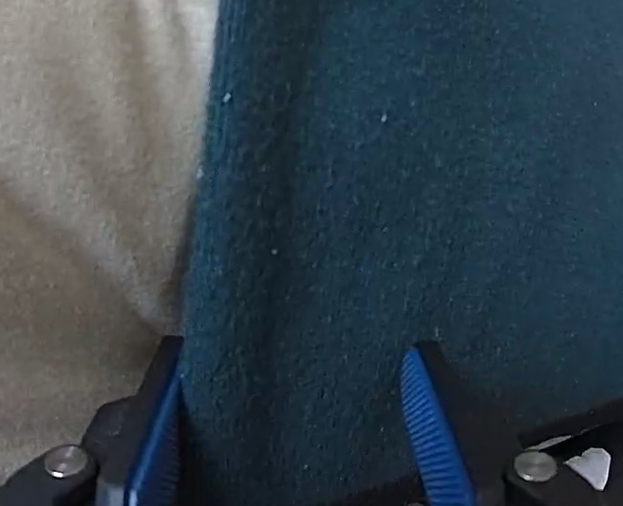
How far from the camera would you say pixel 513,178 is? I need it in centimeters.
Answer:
16.0 cm
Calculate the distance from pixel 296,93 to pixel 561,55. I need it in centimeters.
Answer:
12.9 cm
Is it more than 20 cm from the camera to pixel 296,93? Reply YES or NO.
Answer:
NO
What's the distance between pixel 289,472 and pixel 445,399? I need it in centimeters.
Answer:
3.3 cm
